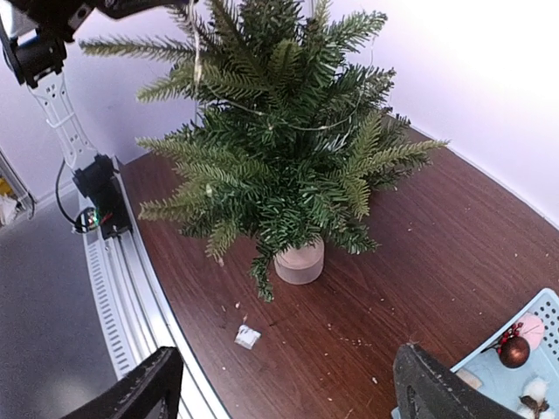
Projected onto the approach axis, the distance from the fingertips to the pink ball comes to 14.4 cm.
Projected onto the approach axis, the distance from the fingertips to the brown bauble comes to 12.4 cm.
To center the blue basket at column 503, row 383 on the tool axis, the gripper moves 31.2 cm to the right and 26.0 cm down.
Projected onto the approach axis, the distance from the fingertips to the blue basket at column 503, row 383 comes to 10.2 cm.
